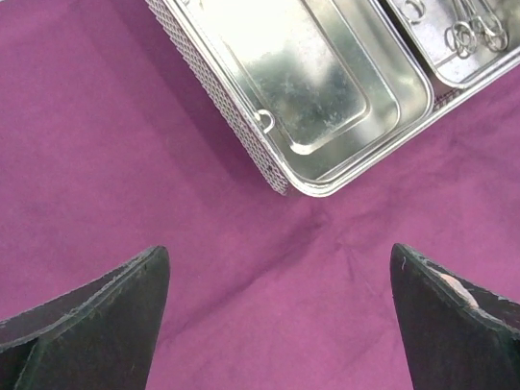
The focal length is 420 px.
Prompt: How far should the end effector advance along its axis to be level with the matte purple cloth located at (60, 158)?
Response: 15.2 cm

Prompt: In image terms, is the matte purple cloth left of the end effector? (Y/N)
Response: Y

Prompt: Quick one: lateral offset from the jaws to the shiny steel tray located at (298, 53)?
Response: 1.8 cm to the right

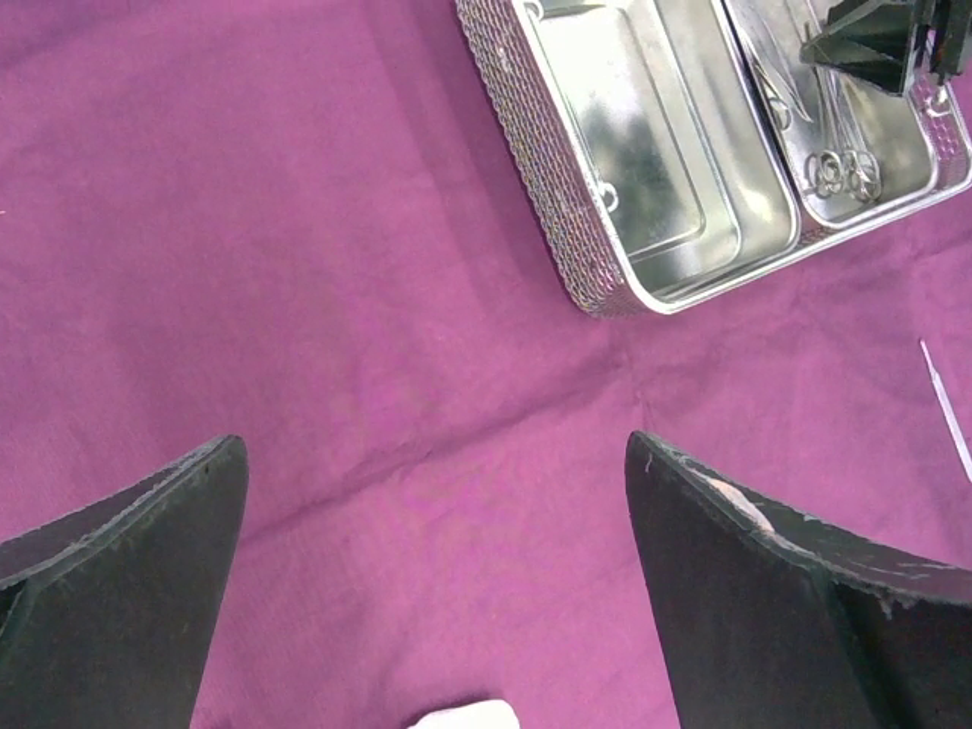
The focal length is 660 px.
Prompt: How far should the end effector advance along its axis to be level with the matte purple cloth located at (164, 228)?
Response: 18.6 cm

Prompt: In image terms, is the matte purple cloth left of the end effector? (Y/N)
Response: Y

